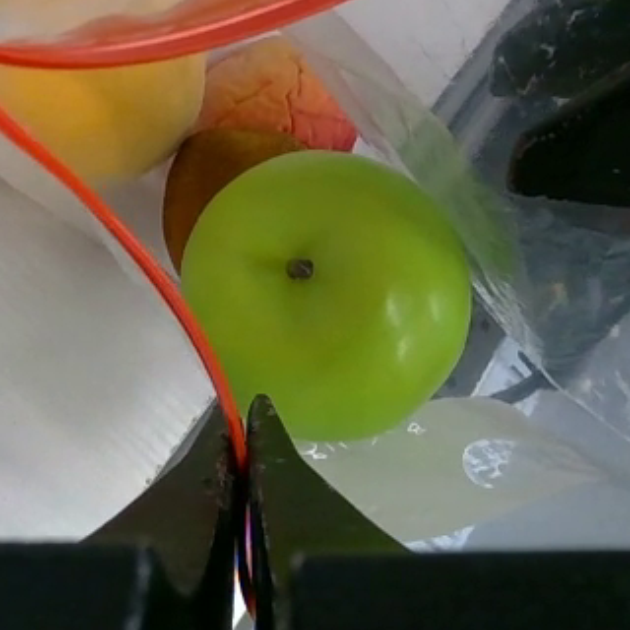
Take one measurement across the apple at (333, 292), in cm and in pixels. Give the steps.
Physical size ≈ 7.6 cm
Opposite edges: (268, 160), (399, 423)
Apparent size = √((399 - 268)² + (423 - 160)²) = 294 px
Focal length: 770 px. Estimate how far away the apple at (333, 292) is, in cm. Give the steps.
Distance = focal length × physical size / apparent size = 770 × 7.6 / 294 = 19.9 cm
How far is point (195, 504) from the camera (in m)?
0.09
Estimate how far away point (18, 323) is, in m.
0.28
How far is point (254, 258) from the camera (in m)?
0.19
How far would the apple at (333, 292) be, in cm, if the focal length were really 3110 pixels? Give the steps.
Distance = focal length × physical size / apparent size = 3110 × 7.6 / 294 = 80.4 cm
